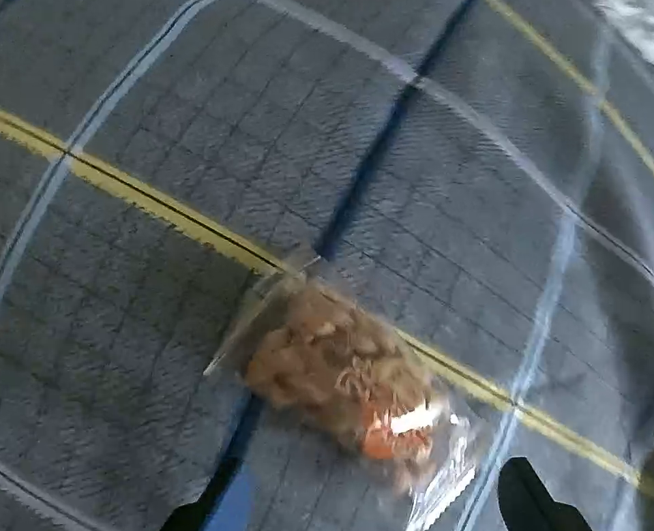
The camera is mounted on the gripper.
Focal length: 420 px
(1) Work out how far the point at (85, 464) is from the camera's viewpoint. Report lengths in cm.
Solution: 11.3 centimeters
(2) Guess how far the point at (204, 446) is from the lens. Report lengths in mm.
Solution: 126 millimeters
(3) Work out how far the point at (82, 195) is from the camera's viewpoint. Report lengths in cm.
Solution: 13.1 centimeters
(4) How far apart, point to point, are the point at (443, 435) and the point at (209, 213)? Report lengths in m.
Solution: 0.112 meters
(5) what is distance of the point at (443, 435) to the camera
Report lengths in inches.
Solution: 5.2 inches
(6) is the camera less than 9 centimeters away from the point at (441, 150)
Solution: no
